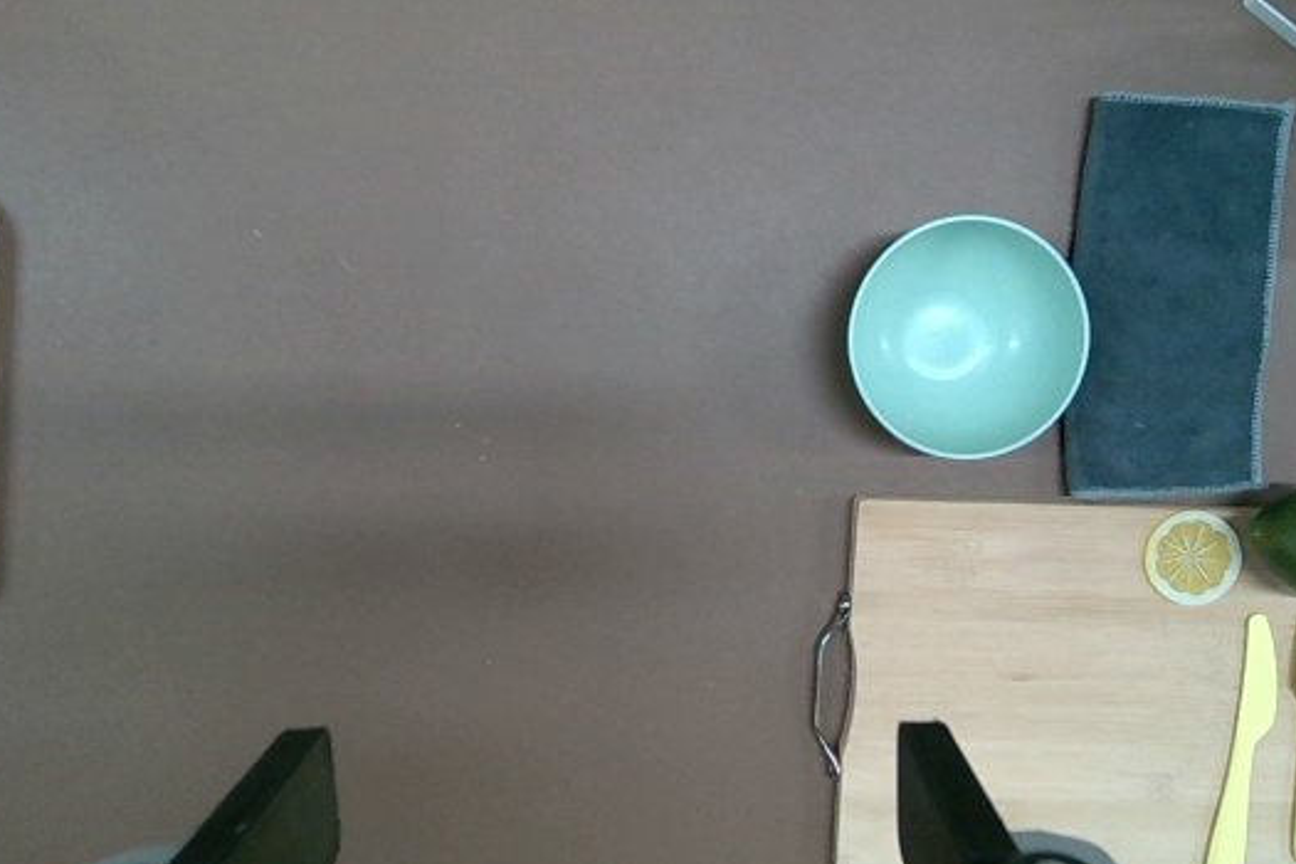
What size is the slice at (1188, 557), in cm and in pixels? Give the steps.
Actual span ≈ 5.8 cm
Edge pixels: (1144, 557), (1240, 557)
Span in pixels = 1240 - 1144 = 96 px
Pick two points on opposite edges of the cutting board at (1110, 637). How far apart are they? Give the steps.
Actual span ≈ 21.4 cm
Edge pixels: (1105, 850), (1114, 507)
Span in pixels = sqrt((1114 - 1105)^2 + (850 - 507)^2) = 343 px
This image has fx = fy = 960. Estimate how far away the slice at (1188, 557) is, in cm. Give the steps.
Distance = focal length * actual span / span in pixels = 960 * 5.8 / 96 = 58.0 cm
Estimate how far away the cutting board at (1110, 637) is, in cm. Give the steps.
Distance = focal length * actual span / span in pixels = 960 * 21.4 / 343 = 59.9 cm
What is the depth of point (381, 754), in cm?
58.6
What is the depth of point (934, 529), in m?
0.571
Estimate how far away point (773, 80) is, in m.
0.558
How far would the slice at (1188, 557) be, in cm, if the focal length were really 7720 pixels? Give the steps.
Distance = focal length * actual span / span in pixels = 7720 * 5.8 / 96 = 466.4 cm
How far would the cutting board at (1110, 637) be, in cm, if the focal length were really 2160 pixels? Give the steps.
Distance = focal length * actual span / span in pixels = 2160 * 21.4 / 343 = 134.8 cm
